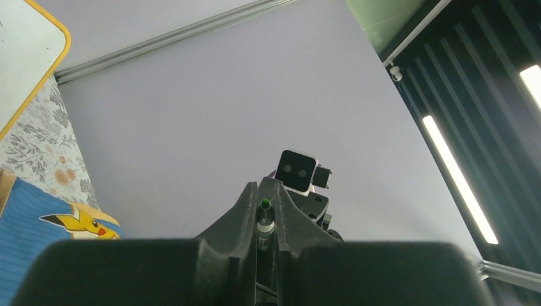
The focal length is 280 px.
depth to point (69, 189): 0.620 meters
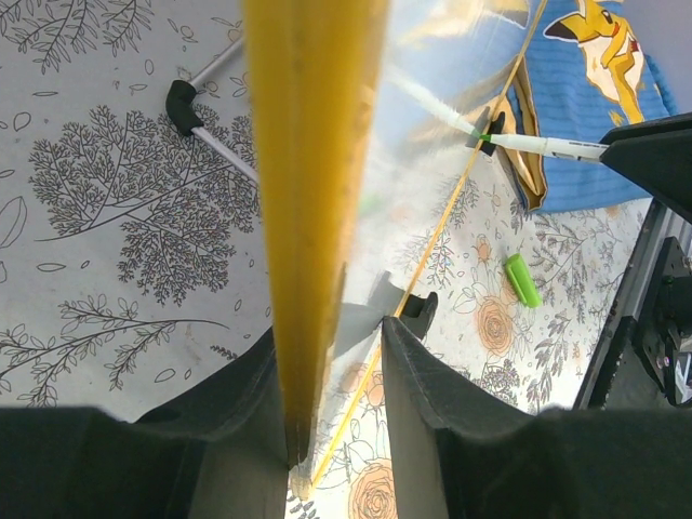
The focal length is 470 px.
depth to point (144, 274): 0.190 meters
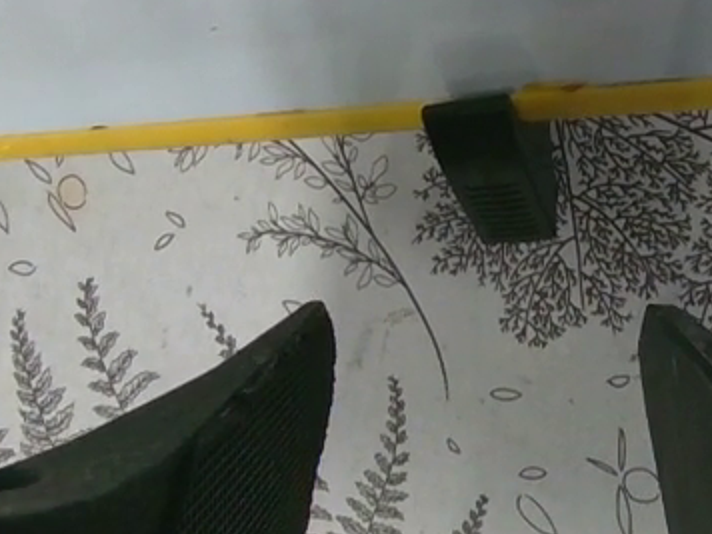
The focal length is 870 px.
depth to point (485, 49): 0.115 meters
